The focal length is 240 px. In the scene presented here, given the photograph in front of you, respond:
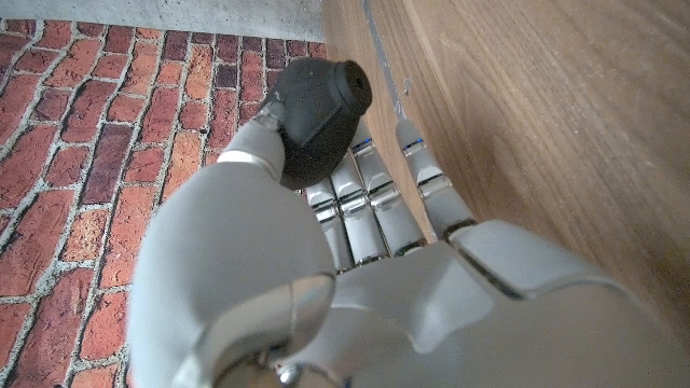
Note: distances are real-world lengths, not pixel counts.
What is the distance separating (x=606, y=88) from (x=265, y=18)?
888 millimetres

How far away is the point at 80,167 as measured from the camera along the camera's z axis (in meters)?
0.467

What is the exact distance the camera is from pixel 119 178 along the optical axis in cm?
46.8

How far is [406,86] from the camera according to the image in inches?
12.56

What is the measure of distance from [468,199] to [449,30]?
0.161m

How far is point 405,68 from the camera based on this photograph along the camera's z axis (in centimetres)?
32.1

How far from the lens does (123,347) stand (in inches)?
14.03

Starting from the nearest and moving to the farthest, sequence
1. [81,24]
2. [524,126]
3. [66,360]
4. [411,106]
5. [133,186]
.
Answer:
1. [524,126]
2. [411,106]
3. [66,360]
4. [133,186]
5. [81,24]

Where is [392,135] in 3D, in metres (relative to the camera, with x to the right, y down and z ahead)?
(0.078, -0.088, 0.353)

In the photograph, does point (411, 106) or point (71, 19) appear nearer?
point (411, 106)

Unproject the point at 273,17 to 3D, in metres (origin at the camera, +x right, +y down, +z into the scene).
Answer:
(-0.215, -0.543, 0.775)

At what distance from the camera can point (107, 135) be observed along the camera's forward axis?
50.8cm

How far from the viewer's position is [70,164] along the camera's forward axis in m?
0.468

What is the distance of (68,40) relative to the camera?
61.2 cm

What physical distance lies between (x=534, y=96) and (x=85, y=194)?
26.44 inches

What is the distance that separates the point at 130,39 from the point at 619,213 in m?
0.994

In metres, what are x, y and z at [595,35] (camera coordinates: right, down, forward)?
(0.144, -0.086, 0.135)

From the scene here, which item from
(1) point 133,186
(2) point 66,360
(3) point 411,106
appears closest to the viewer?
(3) point 411,106

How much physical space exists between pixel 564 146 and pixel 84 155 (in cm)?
73.1

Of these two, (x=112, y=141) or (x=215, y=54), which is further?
(x=215, y=54)

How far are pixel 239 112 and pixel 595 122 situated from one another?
2.149 feet

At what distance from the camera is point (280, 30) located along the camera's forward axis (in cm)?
79.4
